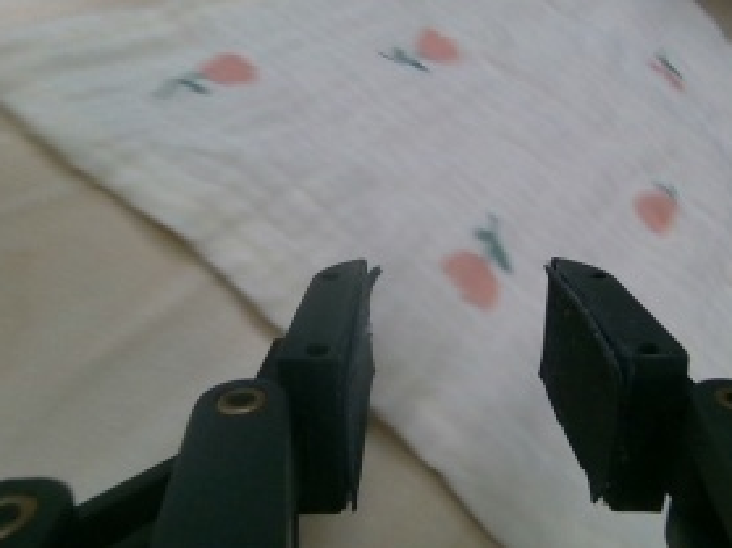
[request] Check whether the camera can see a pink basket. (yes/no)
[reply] No
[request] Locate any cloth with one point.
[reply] (x=583, y=153)
